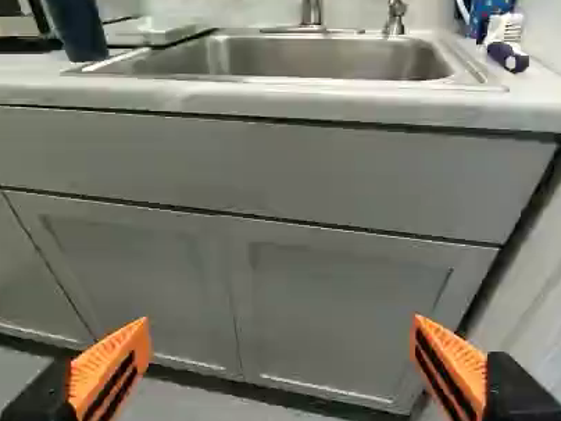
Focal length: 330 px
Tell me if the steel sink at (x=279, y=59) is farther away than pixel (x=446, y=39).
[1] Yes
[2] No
[1]
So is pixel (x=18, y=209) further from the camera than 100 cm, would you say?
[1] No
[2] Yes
[1]
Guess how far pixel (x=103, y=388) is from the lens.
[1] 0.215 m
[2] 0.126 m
[2]
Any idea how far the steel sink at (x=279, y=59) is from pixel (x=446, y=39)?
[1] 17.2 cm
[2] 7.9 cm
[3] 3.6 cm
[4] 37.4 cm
[4]
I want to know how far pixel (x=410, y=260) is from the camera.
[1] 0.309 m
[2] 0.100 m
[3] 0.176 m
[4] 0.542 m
[4]
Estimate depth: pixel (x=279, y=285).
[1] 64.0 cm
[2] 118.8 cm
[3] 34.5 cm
[1]
